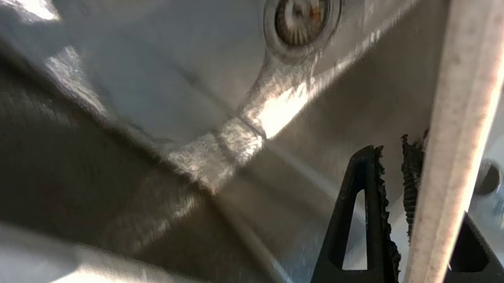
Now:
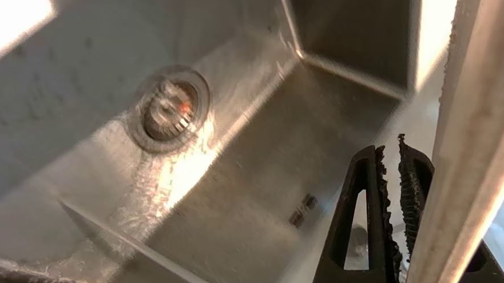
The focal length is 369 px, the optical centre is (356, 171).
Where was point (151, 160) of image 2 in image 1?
[275, 63]
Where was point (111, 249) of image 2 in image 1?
[229, 151]
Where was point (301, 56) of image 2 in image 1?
out of view
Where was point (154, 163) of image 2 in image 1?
[277, 67]
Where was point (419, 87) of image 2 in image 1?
out of view
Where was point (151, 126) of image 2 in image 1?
[281, 25]
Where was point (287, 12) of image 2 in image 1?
out of view
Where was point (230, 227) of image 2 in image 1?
[343, 149]
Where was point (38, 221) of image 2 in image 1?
[173, 103]
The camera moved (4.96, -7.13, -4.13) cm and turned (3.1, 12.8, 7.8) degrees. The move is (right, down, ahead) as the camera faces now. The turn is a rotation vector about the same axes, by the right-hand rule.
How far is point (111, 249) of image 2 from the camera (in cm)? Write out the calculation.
In image 1: (229, 151)
Lens distortion: small
With the camera's turn undone = (229, 151) rotated by (-3.1, -12.8, -7.8) degrees = (127, 195)
Parallax in y = 195 - 249 = -54 px
Pixels from centre = 195 - 171 = 24 px
Depth = (focal length · move down - pixels from centre · move ahead) / parallax = (369 · (-7.13) - 24 · (-4.13)) / (-54) = (-2630.97 - (-99.12)) / (-54) = -2531.85 / (-54) = 46.9 cm
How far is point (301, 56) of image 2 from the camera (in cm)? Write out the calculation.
In image 1: out of view, so can't triangulate
Depth by eye ≈ 62.4 cm
